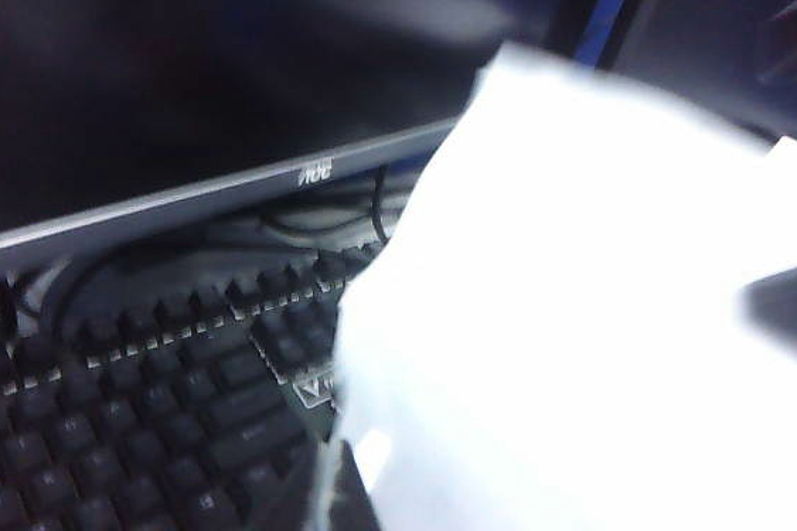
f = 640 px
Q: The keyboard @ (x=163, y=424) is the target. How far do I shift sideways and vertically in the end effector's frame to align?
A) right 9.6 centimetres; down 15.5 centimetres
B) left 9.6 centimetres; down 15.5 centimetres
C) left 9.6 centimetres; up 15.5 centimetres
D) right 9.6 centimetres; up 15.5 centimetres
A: B
